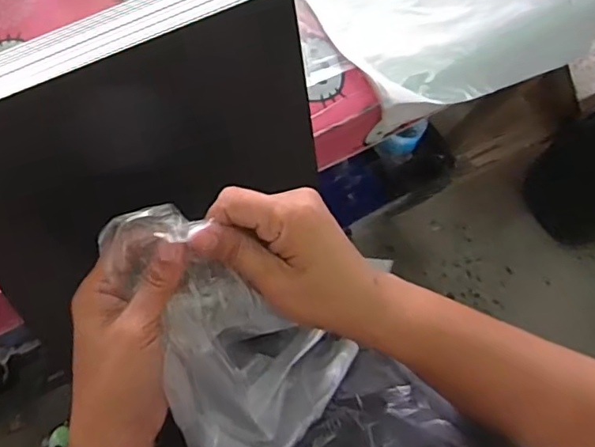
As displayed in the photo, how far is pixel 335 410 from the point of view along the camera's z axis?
1.452 feet

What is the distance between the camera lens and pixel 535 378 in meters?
0.346

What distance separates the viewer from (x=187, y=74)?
74.3cm

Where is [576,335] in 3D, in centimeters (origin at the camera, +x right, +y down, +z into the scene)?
(62.0, 24.0, 140.0)

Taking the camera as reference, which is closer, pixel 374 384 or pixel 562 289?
pixel 374 384

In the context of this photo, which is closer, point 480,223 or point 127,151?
point 127,151

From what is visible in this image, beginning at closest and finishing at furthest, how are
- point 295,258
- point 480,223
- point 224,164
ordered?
point 295,258 < point 224,164 < point 480,223

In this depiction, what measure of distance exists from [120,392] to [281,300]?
9.3 cm

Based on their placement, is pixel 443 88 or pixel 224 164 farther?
pixel 224 164

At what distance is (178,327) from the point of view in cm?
30.3

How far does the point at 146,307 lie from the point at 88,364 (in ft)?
0.134

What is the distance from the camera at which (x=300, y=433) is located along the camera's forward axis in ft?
1.387

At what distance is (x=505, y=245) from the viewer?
1.390m

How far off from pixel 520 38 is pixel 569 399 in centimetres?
37.3

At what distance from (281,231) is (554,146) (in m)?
1.224

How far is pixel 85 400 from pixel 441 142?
961 millimetres

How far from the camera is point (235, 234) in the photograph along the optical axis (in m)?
0.293

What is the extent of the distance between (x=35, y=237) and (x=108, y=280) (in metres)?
0.476

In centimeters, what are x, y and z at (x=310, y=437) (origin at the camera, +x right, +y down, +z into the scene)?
(0.5, 15.0, 42.3)

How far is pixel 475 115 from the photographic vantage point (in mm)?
1231

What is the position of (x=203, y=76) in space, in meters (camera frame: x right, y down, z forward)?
(-0.137, -0.212, 0.742)

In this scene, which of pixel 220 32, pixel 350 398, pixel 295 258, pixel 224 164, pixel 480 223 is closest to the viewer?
pixel 295 258

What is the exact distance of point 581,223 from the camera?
4.581ft
